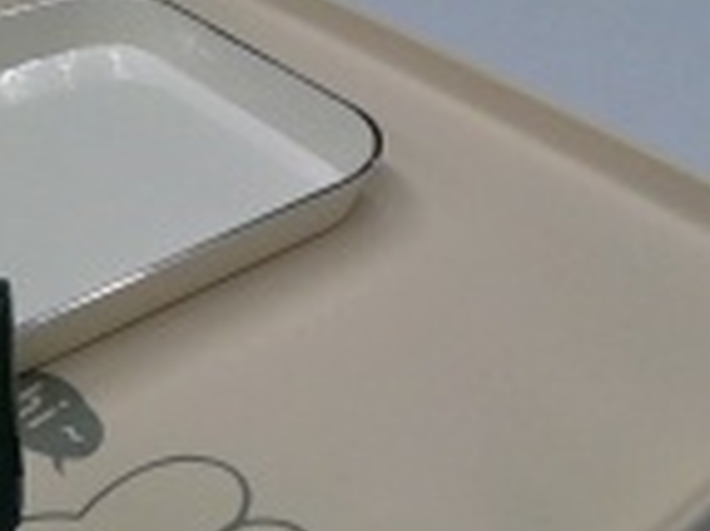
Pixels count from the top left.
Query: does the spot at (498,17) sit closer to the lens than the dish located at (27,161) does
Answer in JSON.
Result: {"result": false}
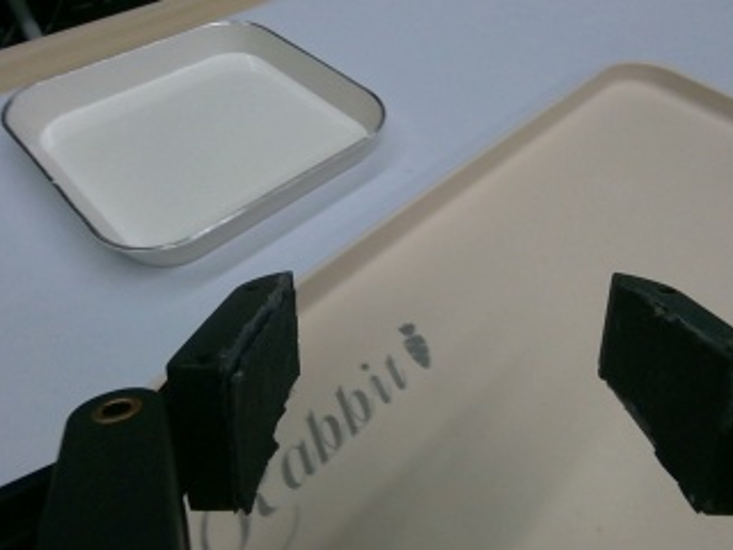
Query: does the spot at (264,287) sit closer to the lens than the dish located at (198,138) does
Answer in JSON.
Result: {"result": true}
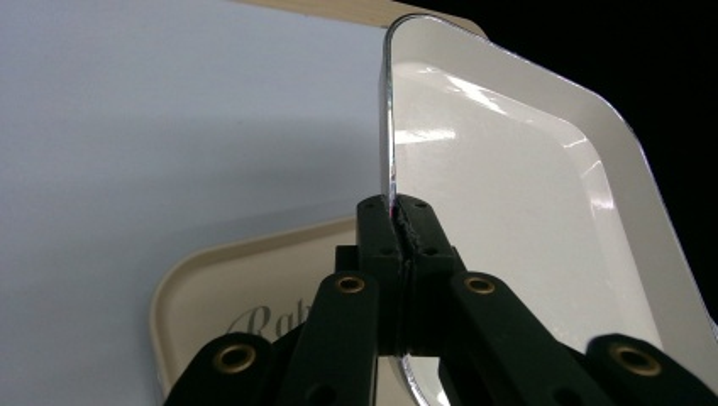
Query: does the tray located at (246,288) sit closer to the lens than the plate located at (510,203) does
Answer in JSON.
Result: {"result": false}
